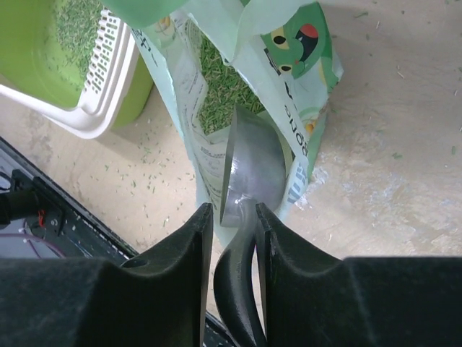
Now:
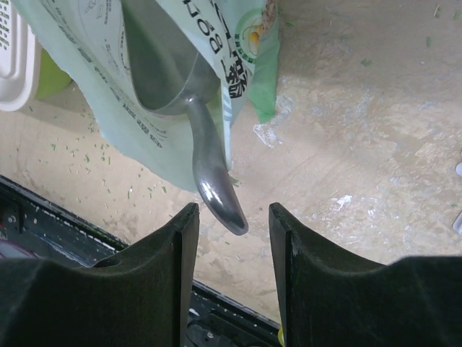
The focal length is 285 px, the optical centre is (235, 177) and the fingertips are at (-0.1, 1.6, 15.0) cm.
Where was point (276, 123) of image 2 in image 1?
[309, 190]
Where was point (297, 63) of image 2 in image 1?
[336, 144]
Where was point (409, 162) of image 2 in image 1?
[425, 248]
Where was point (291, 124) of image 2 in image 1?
[322, 194]
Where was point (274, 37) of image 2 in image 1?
[322, 123]
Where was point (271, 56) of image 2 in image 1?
[317, 137]
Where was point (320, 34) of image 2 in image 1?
[359, 125]
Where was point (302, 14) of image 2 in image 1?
[346, 106]
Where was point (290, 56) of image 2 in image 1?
[331, 137]
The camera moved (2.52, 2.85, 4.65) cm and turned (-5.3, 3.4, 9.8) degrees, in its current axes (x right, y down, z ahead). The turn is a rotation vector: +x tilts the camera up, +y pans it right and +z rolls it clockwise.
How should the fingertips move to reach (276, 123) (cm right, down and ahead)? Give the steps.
In image 1: (309, 190)
Lens distortion: small
Without the rotation = (309, 190) rotated by (5.3, -3.4, -9.8) degrees = (290, 153)
Disparity in y = 153 - 123 = 30 px
Pixels from centre = 153 - 177 = -24 px
Depth = (focal length · move down - pixels from centre · move ahead) / disparity = (285 · 2.85 - (-24) · 4.65) / 30 = (812.25 - (-111.6)) / 30 = 923.85 / 30 = 30.8 cm
Right of the camera = (x - centre x) · depth / focal length = (276 - 235) · 30.8 / 285 = 4.4 cm
Down from the camera = (y - centre y) · depth / focal length = (123 - 177) · 30.8 / 285 = -5.8 cm
From the fingertips = (right, down, depth) - fingertips = (4.4, -5.8, 30.8) - (-0.1, 1.6, 15.0) = (4.5, -7.4, 15.8) cm
Would the fingertips close on that exact spot? no
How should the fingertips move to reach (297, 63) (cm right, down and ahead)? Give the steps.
In image 1: (336, 144)
Lens distortion: small
Without the rotation = (336, 144) rotated by (5.3, -3.4, -9.8) degrees = (310, 103)
Disparity in y = 103 - 63 = 40 px
Pixels from centre = 103 - 177 = -74 px
Depth = (focal length · move down - pixels from centre · move ahead) / disparity = (285 · 2.85 - (-74) · 4.65) / 40 = (812.25 - (-344.1)) / 40 = 1156.35 / 40 = 28.9 cm
Right of the camera = (x - centre x) · depth / focal length = (297 - 235) · 28.9 / 285 = 6.3 cm
Down from the camera = (y - centre y) · depth / focal length = (63 - 177) · 28.9 / 285 = -11.6 cm
From the fingertips = (right, down, depth) - fingertips = (6.3, -11.6, 28.9) - (-0.1, 1.6, 15.0) = (6.4, -13.2, 13.9) cm
Would the fingertips close on that exact spot? no
